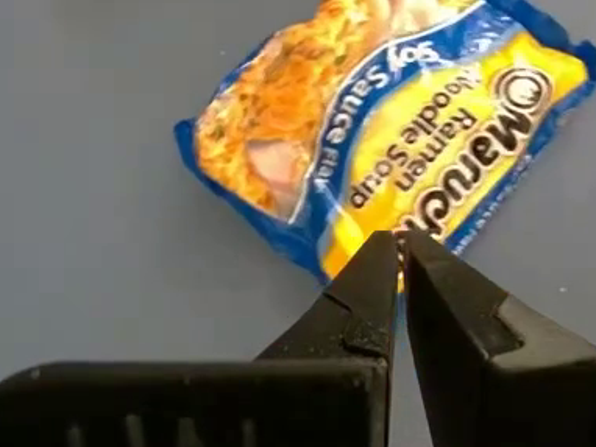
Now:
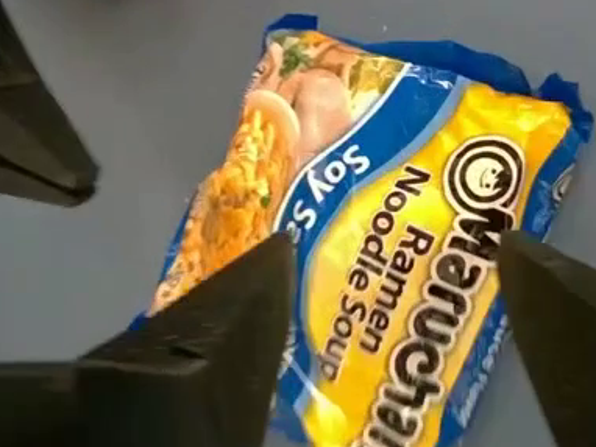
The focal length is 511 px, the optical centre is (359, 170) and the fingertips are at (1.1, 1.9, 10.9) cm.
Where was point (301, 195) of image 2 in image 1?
[379, 62]
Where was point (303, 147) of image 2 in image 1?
[388, 28]
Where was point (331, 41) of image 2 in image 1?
out of view
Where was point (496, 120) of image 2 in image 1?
[540, 58]
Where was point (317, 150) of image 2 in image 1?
[399, 34]
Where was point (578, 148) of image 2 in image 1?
[581, 98]
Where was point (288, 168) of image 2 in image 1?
[370, 40]
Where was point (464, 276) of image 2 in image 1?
[486, 155]
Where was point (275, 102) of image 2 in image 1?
out of view
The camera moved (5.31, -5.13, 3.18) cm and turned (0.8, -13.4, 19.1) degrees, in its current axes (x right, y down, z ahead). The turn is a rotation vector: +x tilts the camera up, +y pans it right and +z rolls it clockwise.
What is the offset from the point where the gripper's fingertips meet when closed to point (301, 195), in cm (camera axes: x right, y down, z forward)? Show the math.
Match in image 1: (379, 62)
Lens distortion: small
With the camera's turn undone = (379, 62) rotated by (-0.8, 13.4, -19.1) degrees = (463, 46)
Shift in x = 463 - 301 = 162 px
Pixels from centre = 463 - 359 = 104 px
Depth = (focal length * move right - pixels from centre * move ahead) / shift = (511 * 5.31 - 104 * 3.18) / 162 = (2713.41 - 330.72) / 162 = 2382.69 / 162 = 14.7 cm
Right of the camera = (x - centre x) * depth / focal length = (301 - 359) * 14.7 / 511 = -1.7 cm
Down from the camera = (y - centre y) * depth / focal length = (195 - 170) * 14.7 / 511 = 0.7 cm
From the fingertips = (right, down, depth) - fingertips = (-1.7, 0.7, 14.7) - (1.1, 1.9, 10.9) = (-2.8, -1.2, 3.8) cm
Is that point where the fingertips would close? no
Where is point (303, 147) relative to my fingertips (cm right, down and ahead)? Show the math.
Match in image 1: (388, 28)
Lens distortion: small
With the camera's turn undone = (388, 28) rotated by (-0.8, 13.4, -19.1) degrees = (460, 10)
Shift in x = 460 - 303 = 157 px
Pixels from centre = 460 - 359 = 101 px
Depth = (focal length * move right - pixels from centre * move ahead) / shift = (511 * 5.31 - 101 * 3.18) / 157 = (2713.41 - 321.18) / 157 = 2392.23 / 157 = 15.2 cm
Right of the camera = (x - centre x) * depth / focal length = (303 - 359) * 15.2 / 511 = -1.7 cm
Down from the camera = (y - centre y) * depth / focal length = (147 - 170) * 15.2 / 511 = -0.7 cm
From the fingertips = (right, down, depth) - fingertips = (-1.7, -0.7, 15.2) - (1.1, 1.9, 10.9) = (-2.8, -2.6, 4.3) cm
Is that point where the fingertips would close? no
